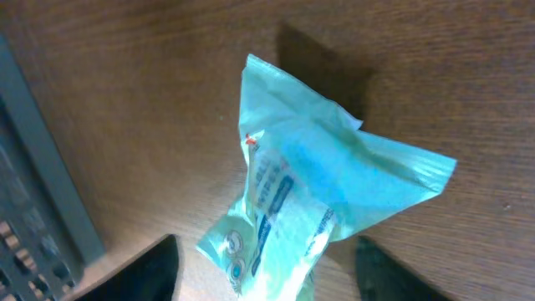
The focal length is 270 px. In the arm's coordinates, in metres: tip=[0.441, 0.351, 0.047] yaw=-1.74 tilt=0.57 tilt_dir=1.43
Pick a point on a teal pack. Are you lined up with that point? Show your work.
Teal pack: pixel (335, 176)
Where the gripper would land: (264, 249)
Gap right in the image ≈ 0.017 m
Gap up in the image ≈ 0.028 m
Image right, in the arm's axes = (cos(yaw), sin(yaw)) = (cos(-1.74), sin(-1.74)) = (-0.168, -0.986)
Image up, in the arm's axes = (-sin(yaw), cos(yaw)) = (0.986, -0.168)
Move = gap right · image right + gap up · image up = 0.017 · (-0.168, -0.986) + 0.028 · (0.986, -0.168) = (0.025, -0.021) m
New position = tip + move = (0.441, 0.351) + (0.025, -0.021) = (0.466, 0.330) m
Length of the move = √(0.025² + (-0.021)²) = 0.033 m
Lined up (within 0.02 m)? 0.033 ≥ 0.02, so no
